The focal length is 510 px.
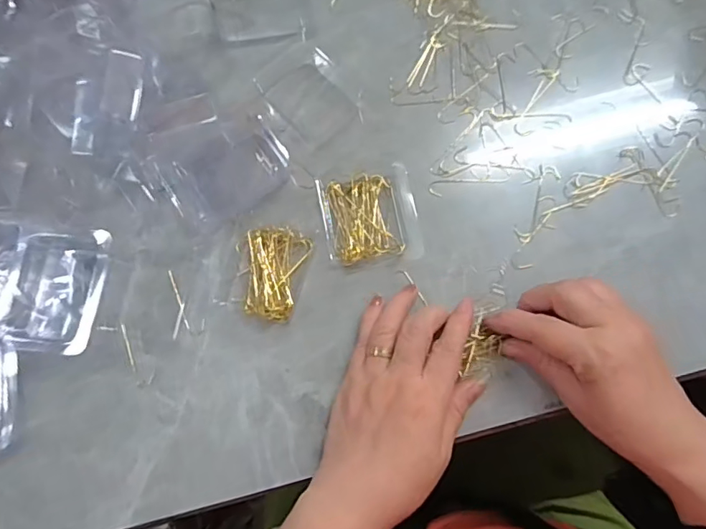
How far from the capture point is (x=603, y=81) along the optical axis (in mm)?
423

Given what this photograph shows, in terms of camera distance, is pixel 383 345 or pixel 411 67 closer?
pixel 383 345

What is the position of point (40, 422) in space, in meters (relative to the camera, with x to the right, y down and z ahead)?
(-0.223, 0.113, 0.366)

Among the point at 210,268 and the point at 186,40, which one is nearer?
the point at 210,268

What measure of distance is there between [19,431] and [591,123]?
0.491 meters

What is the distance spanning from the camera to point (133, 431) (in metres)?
0.359

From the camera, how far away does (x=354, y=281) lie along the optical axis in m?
0.382

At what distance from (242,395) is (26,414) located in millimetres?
156

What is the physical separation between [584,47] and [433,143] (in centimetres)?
15.6

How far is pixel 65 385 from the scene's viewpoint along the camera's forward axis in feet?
1.213

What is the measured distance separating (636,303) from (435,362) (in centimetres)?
16.2

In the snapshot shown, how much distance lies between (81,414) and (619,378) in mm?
357

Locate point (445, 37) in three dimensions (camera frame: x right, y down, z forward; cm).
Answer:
(7.9, -19.5, 43.9)

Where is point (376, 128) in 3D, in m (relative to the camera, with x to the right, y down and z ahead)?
(0.019, -0.111, 0.420)

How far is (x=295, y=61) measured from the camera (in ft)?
1.434

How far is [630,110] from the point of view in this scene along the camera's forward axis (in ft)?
1.362

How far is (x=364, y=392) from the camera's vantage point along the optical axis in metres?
0.330

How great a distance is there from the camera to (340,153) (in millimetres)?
415

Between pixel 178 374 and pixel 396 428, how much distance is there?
6.52 inches

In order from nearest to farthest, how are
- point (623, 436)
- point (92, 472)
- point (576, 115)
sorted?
point (623, 436)
point (92, 472)
point (576, 115)

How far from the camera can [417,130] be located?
417 mm

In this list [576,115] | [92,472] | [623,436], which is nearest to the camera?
[623,436]

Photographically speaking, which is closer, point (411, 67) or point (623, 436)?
point (623, 436)
